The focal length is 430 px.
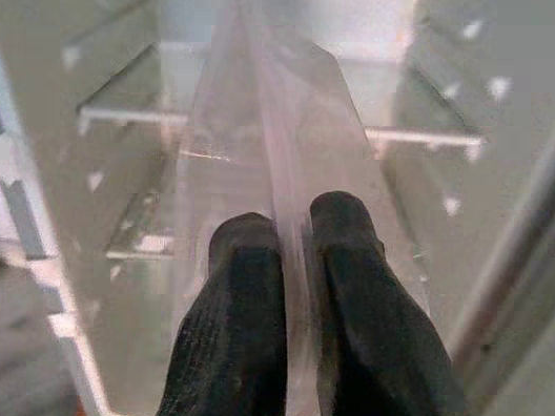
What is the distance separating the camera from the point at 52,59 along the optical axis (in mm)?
310

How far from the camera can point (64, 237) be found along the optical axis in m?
0.362

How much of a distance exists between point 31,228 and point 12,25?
160 millimetres

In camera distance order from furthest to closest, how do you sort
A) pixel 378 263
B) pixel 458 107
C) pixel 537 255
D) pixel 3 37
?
pixel 458 107, pixel 537 255, pixel 3 37, pixel 378 263

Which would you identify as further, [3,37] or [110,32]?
[110,32]

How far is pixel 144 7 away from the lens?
1.542ft

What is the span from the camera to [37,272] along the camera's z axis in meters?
0.373

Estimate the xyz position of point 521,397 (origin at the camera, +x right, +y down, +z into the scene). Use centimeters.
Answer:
(20.4, 15.9, 36.1)

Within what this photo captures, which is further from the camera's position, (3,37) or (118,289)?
(118,289)

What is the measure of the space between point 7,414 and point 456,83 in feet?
3.117

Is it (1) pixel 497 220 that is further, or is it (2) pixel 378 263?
(1) pixel 497 220

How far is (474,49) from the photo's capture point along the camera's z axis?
433 millimetres

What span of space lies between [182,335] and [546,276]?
0.356 m

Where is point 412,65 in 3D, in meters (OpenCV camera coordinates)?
(0.178, -0.189, 0.564)

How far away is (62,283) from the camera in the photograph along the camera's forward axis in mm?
380

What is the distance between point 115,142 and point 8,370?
695mm

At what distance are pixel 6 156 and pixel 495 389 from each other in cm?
46.1

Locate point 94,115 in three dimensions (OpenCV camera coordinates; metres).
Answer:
(-0.166, -0.084, 0.373)

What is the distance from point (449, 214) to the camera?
45.9 cm

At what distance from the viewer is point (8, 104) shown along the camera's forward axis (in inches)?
10.86

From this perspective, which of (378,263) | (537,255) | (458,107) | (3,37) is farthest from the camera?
(458,107)

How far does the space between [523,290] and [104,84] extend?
416 mm

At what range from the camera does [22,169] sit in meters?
0.307
